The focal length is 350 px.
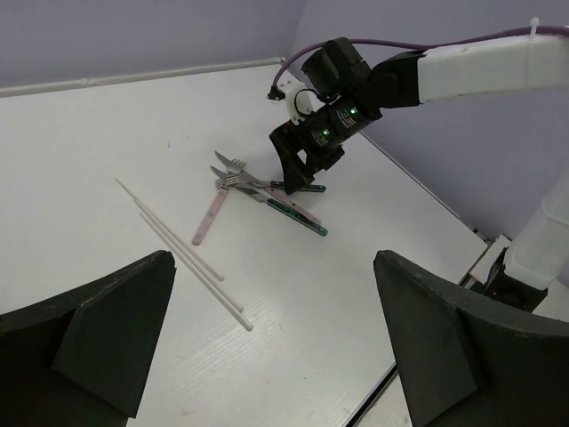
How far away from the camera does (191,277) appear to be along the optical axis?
1.518 ft

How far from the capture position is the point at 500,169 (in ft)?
2.383

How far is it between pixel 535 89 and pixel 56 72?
2.406 ft

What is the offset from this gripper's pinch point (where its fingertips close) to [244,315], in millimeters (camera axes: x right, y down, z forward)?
(-50, 110, 306)

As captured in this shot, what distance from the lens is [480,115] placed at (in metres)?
0.717

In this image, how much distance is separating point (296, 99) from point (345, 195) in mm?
234

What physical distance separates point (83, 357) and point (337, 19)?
954mm

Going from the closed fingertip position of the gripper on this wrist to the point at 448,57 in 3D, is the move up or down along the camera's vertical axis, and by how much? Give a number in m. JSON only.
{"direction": "up", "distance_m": 0.187}

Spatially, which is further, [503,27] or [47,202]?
[503,27]

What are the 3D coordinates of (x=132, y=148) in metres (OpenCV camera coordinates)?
(-0.255, -0.116, 0.572)

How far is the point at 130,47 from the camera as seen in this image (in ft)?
2.231

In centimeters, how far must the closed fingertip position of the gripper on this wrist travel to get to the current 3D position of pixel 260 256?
37.7

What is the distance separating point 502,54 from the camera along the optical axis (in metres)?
0.341

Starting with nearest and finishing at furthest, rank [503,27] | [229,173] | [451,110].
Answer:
[229,173] < [503,27] < [451,110]

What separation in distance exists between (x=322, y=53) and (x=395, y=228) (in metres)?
0.353

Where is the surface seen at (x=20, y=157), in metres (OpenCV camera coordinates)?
(-0.381, -0.088, 0.490)

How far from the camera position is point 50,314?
79mm

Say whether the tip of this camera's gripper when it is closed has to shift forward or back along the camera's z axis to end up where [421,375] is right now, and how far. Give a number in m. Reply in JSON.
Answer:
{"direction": "back", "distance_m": 0.051}

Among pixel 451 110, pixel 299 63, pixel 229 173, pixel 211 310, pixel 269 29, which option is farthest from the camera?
pixel 299 63

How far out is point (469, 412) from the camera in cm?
7.6

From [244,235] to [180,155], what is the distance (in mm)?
189

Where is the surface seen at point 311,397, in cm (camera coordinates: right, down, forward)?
(3.0, 21.6, 41.8)

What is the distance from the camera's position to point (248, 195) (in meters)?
0.592

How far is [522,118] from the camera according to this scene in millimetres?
669

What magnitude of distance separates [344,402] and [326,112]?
0.382 m

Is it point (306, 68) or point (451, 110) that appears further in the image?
point (451, 110)
